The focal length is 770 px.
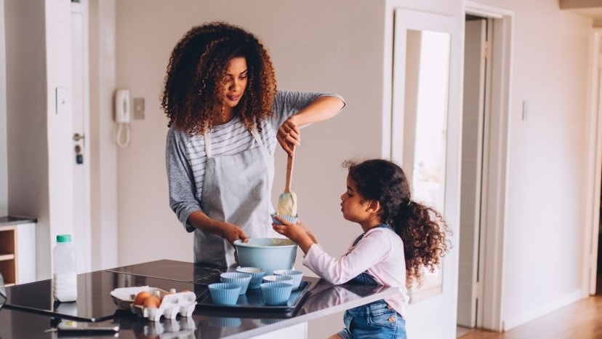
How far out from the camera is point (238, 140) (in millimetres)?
2373

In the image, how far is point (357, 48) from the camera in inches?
145

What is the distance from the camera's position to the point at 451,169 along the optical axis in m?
4.22

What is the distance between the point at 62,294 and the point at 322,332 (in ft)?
7.14

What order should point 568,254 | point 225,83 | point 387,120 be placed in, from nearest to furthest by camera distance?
point 225,83 → point 387,120 → point 568,254

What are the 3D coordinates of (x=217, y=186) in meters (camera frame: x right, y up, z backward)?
(-0.25, -0.05, -2.32)

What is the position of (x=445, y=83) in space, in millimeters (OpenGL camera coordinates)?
(777, 464, -4129)

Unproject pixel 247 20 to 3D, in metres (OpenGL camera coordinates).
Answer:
(-0.29, 0.80, -4.09)

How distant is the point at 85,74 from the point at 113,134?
15.7 inches

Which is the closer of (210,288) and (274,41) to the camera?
(210,288)

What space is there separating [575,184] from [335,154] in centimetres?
273

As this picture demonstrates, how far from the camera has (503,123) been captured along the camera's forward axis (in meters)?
4.73

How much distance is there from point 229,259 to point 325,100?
1.92ft

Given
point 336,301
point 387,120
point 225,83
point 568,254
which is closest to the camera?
point 336,301

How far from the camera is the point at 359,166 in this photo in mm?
2314

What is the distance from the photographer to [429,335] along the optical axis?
413 cm

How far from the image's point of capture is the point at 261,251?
2033mm

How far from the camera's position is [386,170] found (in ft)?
7.52

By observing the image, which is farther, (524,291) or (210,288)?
(524,291)

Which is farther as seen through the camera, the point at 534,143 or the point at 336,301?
the point at 534,143

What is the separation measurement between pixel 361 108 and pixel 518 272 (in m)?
1.99

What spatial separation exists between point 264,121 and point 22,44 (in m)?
1.90

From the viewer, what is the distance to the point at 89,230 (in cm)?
470
